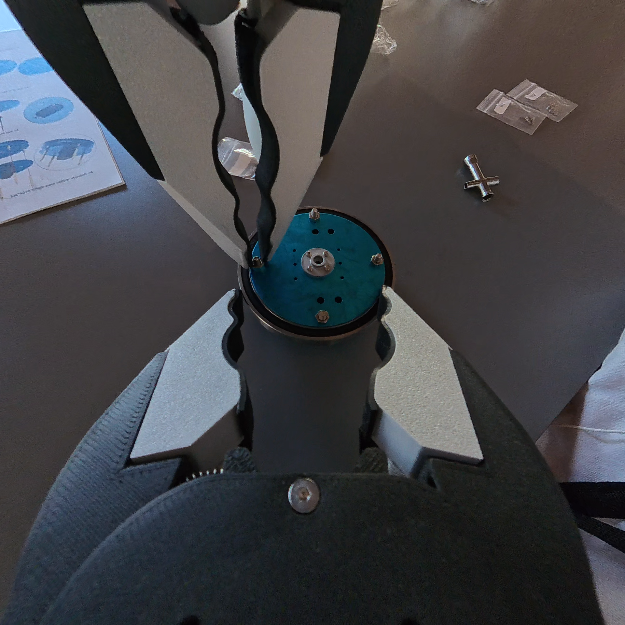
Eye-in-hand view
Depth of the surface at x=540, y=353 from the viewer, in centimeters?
Around 16.9cm
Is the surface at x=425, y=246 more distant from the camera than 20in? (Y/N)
N
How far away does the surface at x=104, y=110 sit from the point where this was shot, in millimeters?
Around 73mm
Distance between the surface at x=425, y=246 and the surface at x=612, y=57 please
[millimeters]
Around 422mm
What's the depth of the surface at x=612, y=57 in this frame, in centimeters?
Around 33.2cm
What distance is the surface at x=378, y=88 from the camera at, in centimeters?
Around 28.1cm
